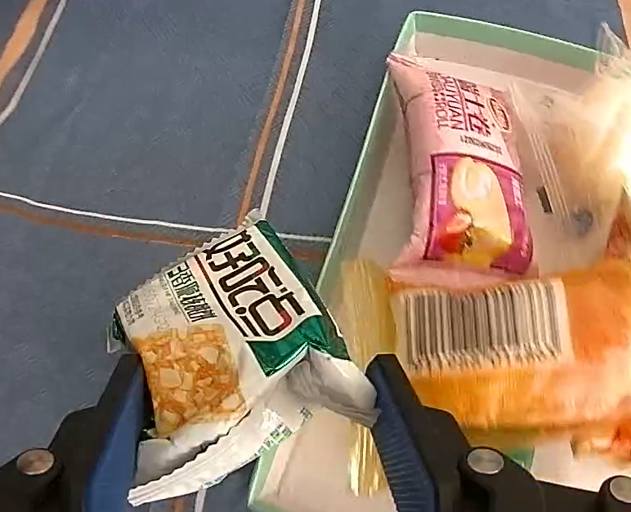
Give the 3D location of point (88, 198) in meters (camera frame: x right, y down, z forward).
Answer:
(-0.123, -0.031, 0.253)

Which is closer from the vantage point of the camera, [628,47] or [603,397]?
[603,397]

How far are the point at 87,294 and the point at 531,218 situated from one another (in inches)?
8.28

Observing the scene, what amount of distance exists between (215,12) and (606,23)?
0.25 meters

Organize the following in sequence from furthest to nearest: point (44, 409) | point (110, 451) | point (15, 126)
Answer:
point (15, 126) > point (44, 409) > point (110, 451)

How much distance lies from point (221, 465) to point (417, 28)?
0.721ft

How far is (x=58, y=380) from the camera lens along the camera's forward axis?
0.715ft

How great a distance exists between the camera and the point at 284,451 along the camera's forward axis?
0.19 metres

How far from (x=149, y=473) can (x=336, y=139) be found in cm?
18.4

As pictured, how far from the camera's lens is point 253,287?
120 mm

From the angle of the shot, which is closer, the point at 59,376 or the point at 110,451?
the point at 110,451

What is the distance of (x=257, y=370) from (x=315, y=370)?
0.01 meters

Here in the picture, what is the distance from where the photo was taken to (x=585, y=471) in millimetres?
172

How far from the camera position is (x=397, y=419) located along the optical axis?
99mm

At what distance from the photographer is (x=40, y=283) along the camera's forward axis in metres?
0.24

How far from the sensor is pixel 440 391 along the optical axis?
0.436ft

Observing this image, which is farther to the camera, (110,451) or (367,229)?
(367,229)

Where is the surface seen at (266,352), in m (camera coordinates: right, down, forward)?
(-0.010, 0.020, 0.105)

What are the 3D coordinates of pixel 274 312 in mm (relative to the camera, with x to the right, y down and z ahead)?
(-9, 13, 114)

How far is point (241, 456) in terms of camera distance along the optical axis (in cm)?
10.0

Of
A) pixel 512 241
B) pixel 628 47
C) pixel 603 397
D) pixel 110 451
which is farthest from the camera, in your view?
pixel 628 47

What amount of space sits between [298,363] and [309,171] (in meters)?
0.15

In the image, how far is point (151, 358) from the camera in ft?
0.34
